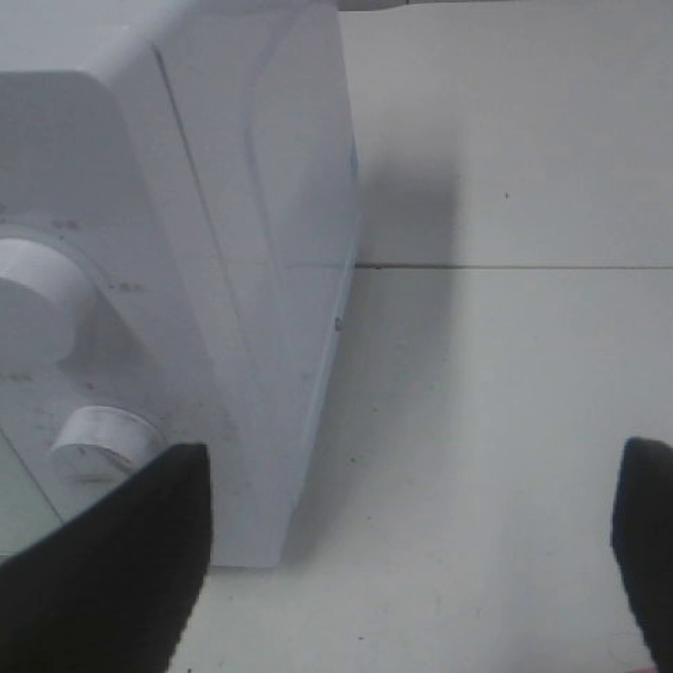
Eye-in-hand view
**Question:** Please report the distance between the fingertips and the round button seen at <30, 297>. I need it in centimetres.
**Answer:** Around 14.0 centimetres.

